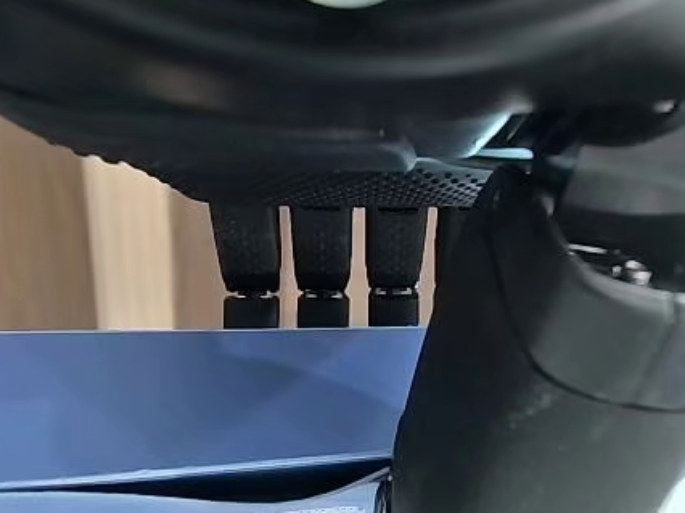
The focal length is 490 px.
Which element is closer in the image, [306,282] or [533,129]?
[533,129]

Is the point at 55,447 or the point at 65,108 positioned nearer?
the point at 65,108

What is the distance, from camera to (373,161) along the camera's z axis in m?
0.071

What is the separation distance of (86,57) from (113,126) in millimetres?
11

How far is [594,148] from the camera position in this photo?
0.197ft

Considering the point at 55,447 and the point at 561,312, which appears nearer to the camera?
the point at 561,312

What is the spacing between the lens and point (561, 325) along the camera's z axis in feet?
0.198

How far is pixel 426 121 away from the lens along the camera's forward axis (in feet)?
0.201

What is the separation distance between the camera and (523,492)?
7.2 cm

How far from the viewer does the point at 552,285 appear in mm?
60

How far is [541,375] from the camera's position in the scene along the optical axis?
0.064 metres

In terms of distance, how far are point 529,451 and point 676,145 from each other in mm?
46

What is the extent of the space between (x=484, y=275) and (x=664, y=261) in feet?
0.080

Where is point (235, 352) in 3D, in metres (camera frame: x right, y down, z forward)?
(-0.028, 0.026, 0.128)

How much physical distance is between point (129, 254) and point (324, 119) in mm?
517

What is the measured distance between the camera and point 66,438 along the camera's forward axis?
0.114 m

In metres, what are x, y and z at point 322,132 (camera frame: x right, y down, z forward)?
(-0.003, -0.016, 0.065)

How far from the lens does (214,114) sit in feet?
0.206

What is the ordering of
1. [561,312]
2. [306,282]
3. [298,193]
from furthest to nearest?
[306,282] > [298,193] > [561,312]

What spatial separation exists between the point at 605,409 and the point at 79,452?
111 mm

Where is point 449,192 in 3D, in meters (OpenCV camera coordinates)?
(0.023, -0.014, 0.103)

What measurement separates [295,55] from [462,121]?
2.1cm

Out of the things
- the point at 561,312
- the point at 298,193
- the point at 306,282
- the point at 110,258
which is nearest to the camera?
the point at 561,312
